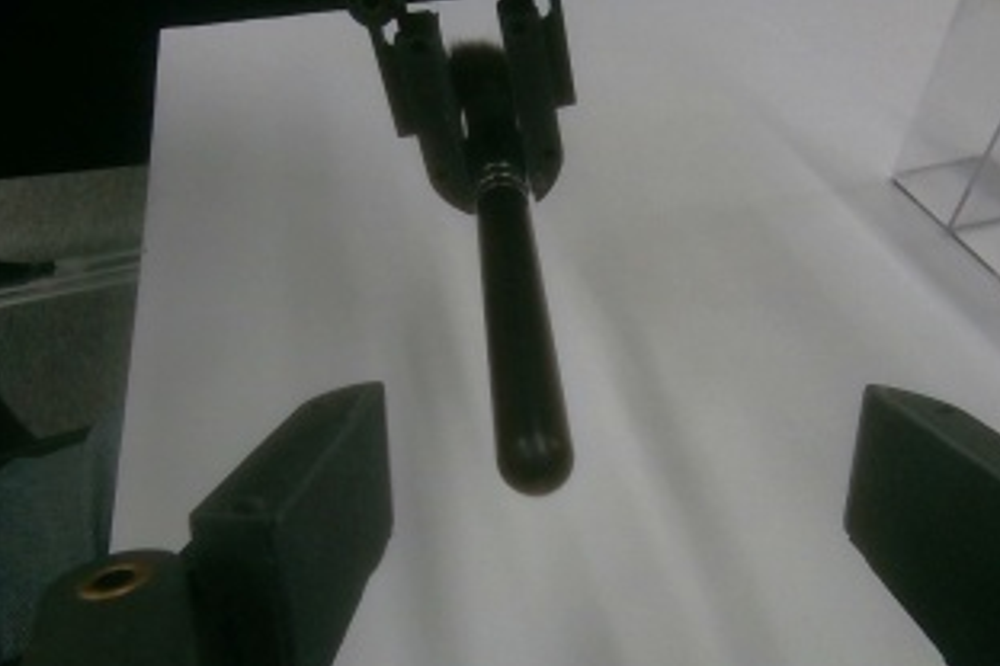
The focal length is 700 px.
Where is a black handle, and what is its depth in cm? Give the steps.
Location: (527, 405)
Endpoints: (489, 342), (549, 335)
Apparent span = √((549 - 489)² + (342 - 335)²) = 60 px
Physical span ≈ 1.0 cm
Depth = focal length × physical span / apparent span = 700 × 1.0 / 60 = 11.7 cm
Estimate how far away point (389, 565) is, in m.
0.19
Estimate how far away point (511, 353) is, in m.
0.12
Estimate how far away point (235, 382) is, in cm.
23.1
